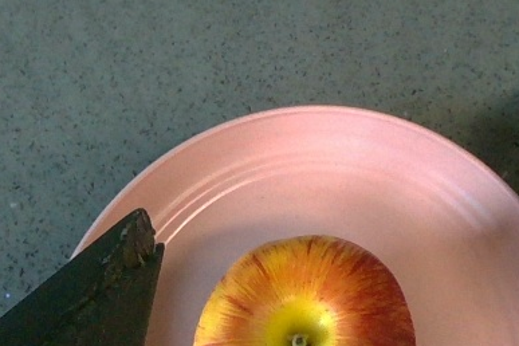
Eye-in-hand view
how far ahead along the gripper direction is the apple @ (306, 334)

2.2 cm

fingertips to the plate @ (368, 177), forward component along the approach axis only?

11.6 cm

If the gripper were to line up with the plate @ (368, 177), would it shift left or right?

right

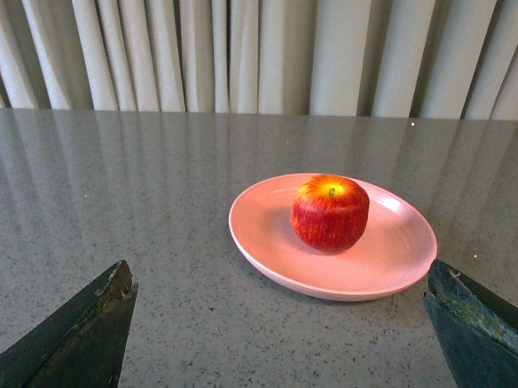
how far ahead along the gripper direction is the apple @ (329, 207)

17.7 cm

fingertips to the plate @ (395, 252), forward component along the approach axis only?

18.2 cm

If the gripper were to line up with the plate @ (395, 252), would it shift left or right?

right

